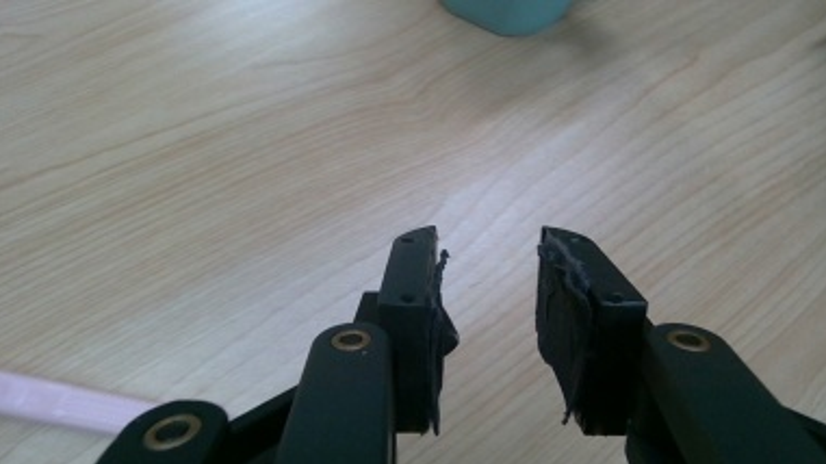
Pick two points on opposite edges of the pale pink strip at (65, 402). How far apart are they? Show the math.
Actual size ≈ 1.2 cm
Edge pixels: (62, 423), (69, 385)
Size in the image = √((69 − 62)² + (423 − 385)²) = 39 px
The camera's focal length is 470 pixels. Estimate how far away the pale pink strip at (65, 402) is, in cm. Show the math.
Depth = focal length × actual size ÷ size in the image = 470 × 1.2 ÷ 39 = 14.5 cm
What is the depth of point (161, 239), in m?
0.171
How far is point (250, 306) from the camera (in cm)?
16.7
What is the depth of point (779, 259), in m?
0.201
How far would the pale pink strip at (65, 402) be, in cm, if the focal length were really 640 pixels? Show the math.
Depth = focal length × actual size ÷ size in the image = 640 × 1.2 ÷ 39 = 19.7 cm
